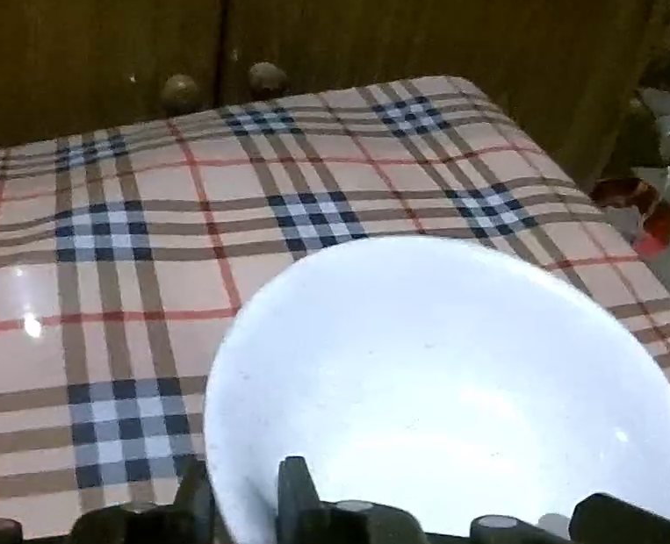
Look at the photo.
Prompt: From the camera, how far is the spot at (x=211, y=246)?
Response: It's about 11.1 inches away.

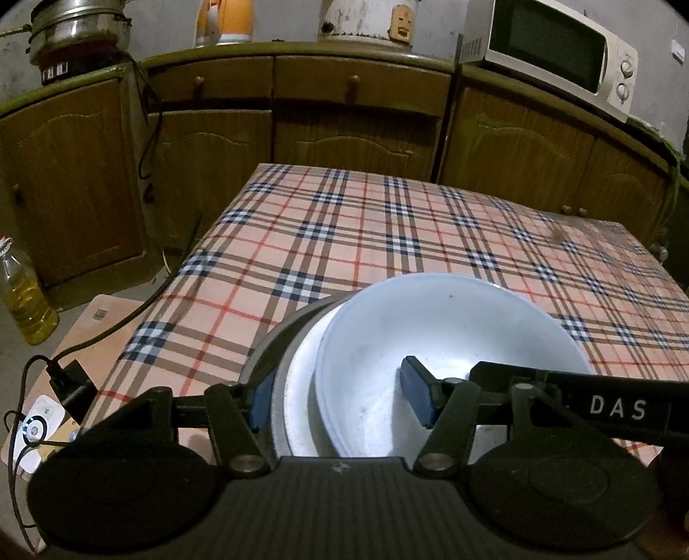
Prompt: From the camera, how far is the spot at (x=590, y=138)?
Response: It's about 20.9 inches away.

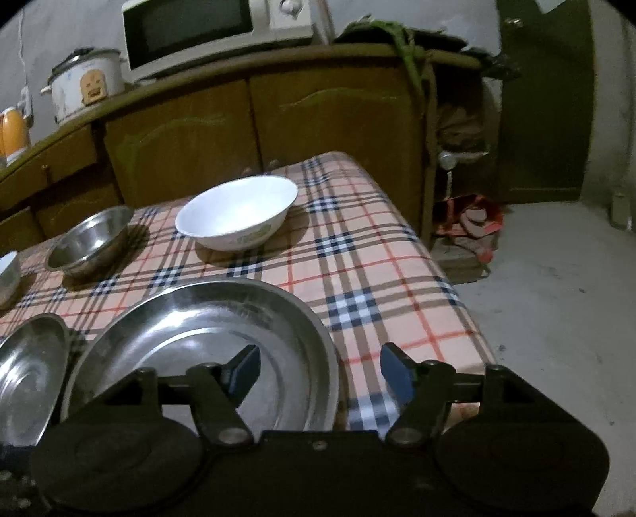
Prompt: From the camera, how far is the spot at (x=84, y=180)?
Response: It's about 22.2 inches away.

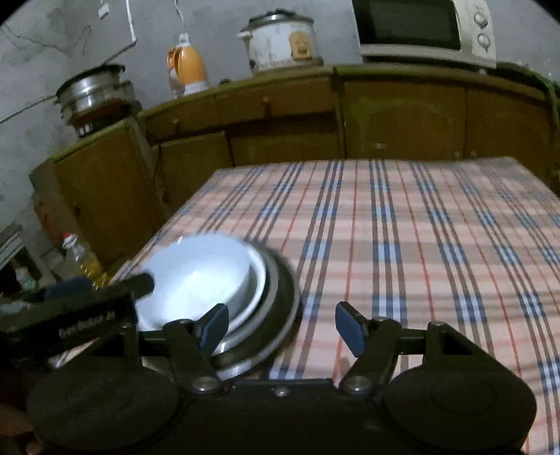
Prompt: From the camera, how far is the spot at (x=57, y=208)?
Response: It's about 36.5 inches away.

